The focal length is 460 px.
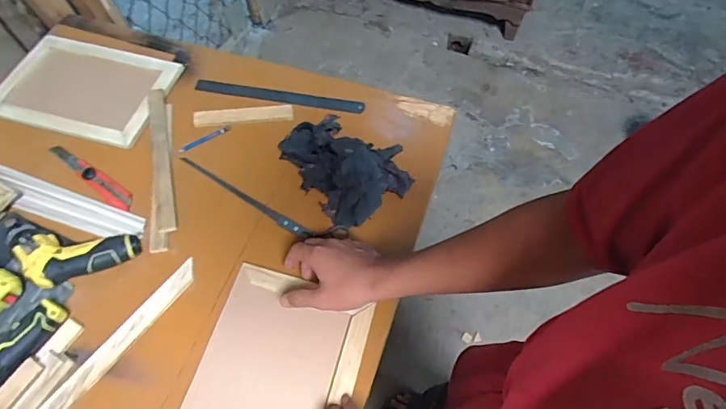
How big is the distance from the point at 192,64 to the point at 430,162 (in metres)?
0.50

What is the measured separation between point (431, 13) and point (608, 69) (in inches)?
31.95

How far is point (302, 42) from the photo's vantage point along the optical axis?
199.3cm

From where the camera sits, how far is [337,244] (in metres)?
0.58

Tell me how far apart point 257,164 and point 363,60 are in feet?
4.25

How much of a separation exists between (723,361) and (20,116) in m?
0.99

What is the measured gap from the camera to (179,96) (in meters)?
0.84

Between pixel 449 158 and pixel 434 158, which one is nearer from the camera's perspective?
pixel 434 158

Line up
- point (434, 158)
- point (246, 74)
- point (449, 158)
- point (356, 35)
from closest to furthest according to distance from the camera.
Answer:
point (434, 158) → point (246, 74) → point (449, 158) → point (356, 35)

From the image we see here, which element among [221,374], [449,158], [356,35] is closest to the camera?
[221,374]

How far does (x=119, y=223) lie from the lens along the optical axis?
0.71 m

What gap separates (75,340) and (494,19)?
1979mm

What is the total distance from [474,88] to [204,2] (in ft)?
3.74

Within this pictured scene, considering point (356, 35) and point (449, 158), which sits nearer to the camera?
point (449, 158)

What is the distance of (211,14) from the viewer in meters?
1.84

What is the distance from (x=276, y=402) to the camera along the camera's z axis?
62.2cm

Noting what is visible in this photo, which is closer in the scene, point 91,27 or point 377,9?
point 91,27

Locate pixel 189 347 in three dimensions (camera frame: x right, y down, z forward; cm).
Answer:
(-24.0, 19.9, 63.4)

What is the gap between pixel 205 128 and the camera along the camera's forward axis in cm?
80.7

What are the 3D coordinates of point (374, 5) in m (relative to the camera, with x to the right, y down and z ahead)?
(0.054, -0.913, 2.094)

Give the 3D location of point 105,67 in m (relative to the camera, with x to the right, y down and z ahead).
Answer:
(-0.484, -0.258, 0.860)

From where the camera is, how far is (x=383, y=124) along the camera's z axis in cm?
82.7

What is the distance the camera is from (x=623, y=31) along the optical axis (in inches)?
80.94
